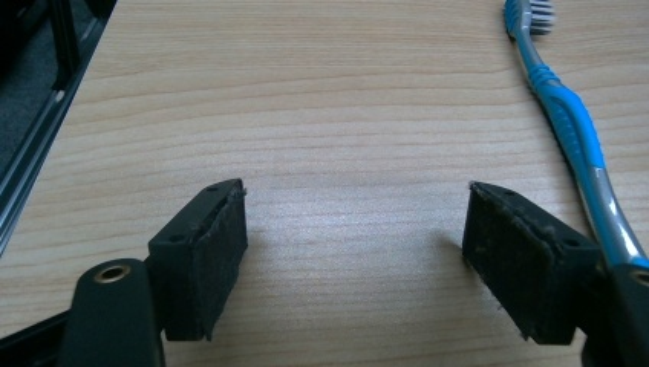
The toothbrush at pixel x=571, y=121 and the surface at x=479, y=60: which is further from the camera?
The surface at x=479, y=60 is further.
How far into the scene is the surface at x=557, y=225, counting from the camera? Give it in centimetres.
6.7 cm.
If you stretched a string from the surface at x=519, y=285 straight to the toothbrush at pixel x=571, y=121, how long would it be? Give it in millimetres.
approx 83 mm
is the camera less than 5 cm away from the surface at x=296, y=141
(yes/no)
No.
